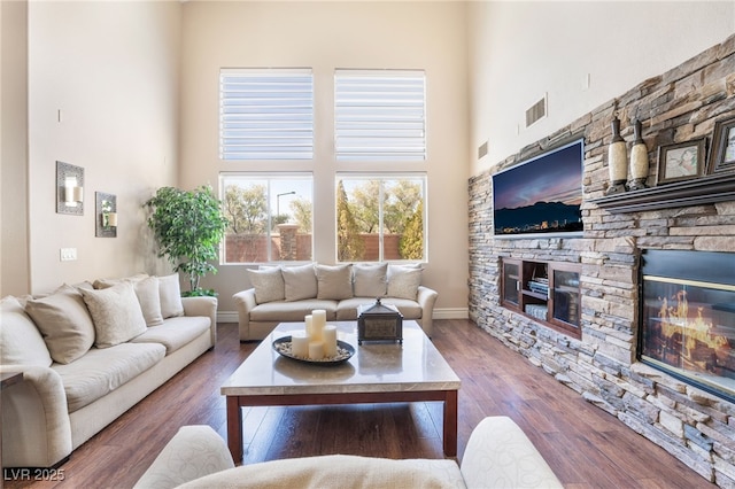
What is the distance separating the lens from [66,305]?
8.14ft

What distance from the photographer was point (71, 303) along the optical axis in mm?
2564

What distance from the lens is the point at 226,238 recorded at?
5.41 meters

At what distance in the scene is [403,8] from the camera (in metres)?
5.31

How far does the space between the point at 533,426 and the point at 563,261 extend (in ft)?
4.86

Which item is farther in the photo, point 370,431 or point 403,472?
point 370,431

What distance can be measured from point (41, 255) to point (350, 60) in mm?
4596

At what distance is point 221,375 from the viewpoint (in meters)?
3.17

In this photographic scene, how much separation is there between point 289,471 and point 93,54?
4.57 meters

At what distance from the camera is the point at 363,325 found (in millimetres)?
2643

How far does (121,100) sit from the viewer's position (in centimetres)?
395

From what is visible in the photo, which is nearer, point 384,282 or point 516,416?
point 516,416

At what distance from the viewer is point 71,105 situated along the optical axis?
126 inches

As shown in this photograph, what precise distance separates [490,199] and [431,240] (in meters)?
1.23

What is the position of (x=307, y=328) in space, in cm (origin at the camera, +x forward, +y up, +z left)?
(238, -59, 42)

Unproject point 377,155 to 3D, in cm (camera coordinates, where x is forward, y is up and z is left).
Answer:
(543, 142, -16)

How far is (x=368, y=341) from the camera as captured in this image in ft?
8.80

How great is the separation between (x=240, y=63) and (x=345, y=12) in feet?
5.96

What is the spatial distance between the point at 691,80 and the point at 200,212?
4.76m

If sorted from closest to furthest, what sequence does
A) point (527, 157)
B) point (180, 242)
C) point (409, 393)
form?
point (409, 393) → point (527, 157) → point (180, 242)

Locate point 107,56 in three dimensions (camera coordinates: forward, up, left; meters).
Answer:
(3.71, 2.05, 2.84)

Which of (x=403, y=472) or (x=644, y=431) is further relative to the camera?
(x=644, y=431)

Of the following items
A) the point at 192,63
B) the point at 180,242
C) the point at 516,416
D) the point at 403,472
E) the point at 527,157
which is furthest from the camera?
the point at 192,63
